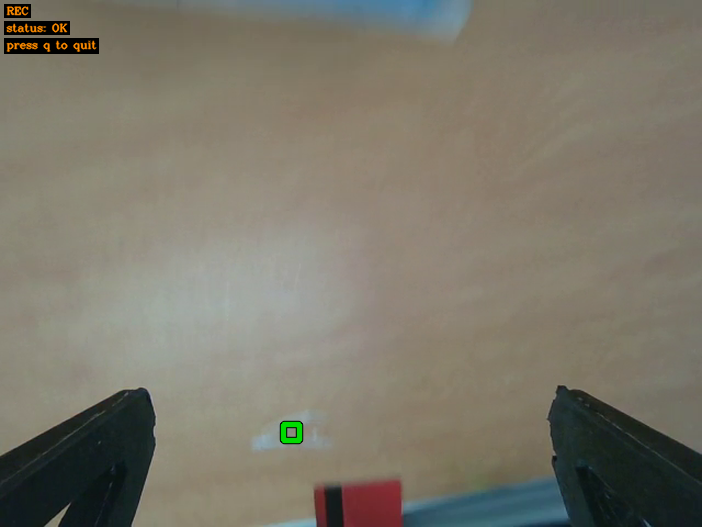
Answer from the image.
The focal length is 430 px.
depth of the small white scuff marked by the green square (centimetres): 24
